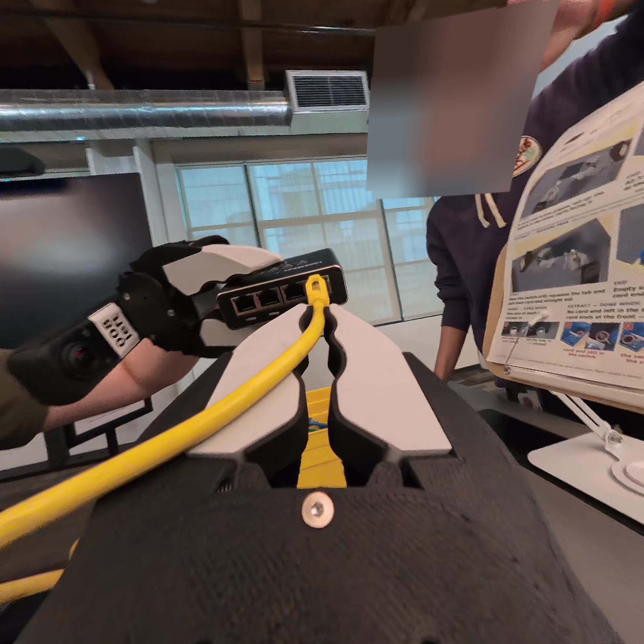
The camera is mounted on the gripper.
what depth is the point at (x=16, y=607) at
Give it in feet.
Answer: 1.4
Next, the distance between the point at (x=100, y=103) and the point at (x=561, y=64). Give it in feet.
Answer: 11.8
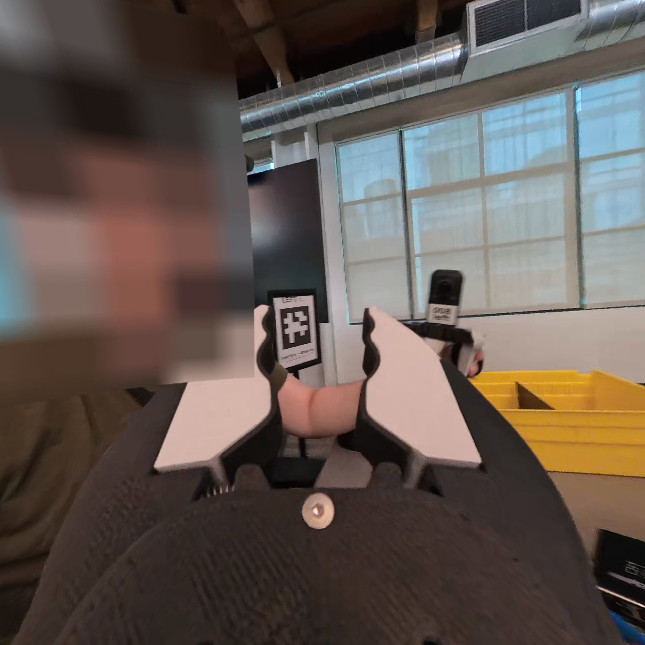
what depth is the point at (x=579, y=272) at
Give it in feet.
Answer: 8.5
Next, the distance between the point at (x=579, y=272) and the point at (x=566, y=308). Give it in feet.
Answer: 1.2
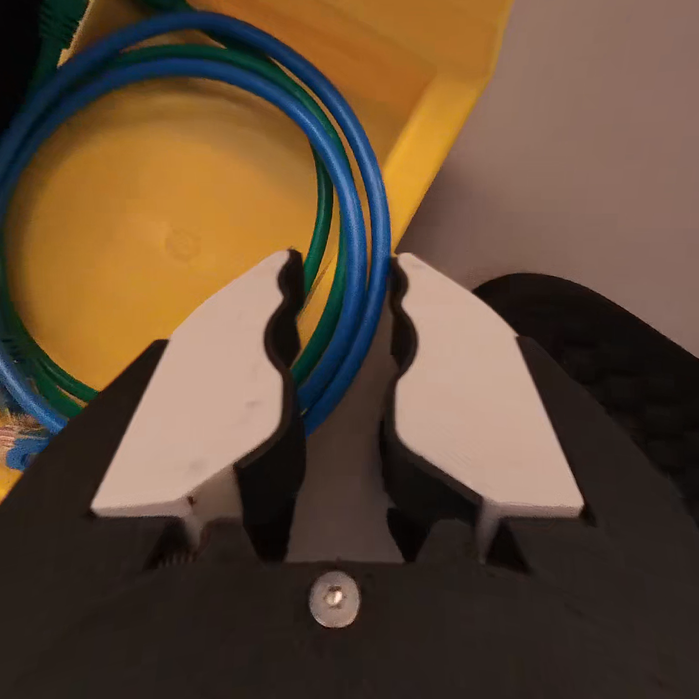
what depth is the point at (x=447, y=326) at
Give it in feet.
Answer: 0.3
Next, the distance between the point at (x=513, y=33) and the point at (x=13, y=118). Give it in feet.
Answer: 0.7
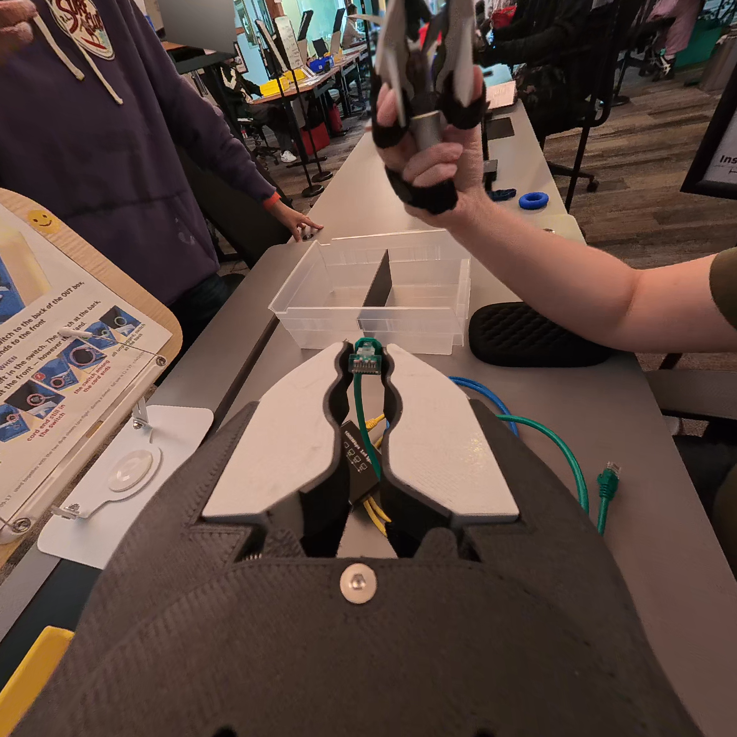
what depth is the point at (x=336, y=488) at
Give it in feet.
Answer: 0.2
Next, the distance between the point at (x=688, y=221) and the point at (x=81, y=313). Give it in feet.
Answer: 8.2
